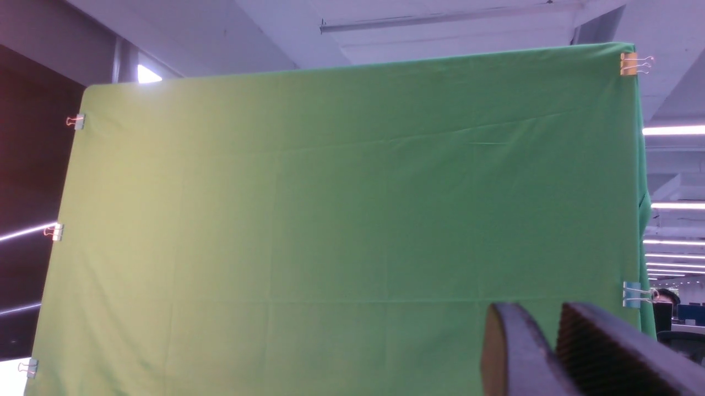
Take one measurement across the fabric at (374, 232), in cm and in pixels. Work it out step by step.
Real span: about 98.2 cm
Edges: (51, 260), (643, 210)
Span in the image = sqrt((643 - 51)^2 + (260 - 210)^2) = 594 px
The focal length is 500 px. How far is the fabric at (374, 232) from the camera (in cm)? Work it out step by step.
Distance = focal length * real span / span in the image = 500 * 98.2 / 594 = 82.7 cm
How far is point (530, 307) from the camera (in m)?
0.662
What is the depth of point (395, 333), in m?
0.710
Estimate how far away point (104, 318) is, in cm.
86.3
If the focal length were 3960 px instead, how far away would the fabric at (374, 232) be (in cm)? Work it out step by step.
Distance = focal length * real span / span in the image = 3960 * 98.2 / 594 = 654.7 cm
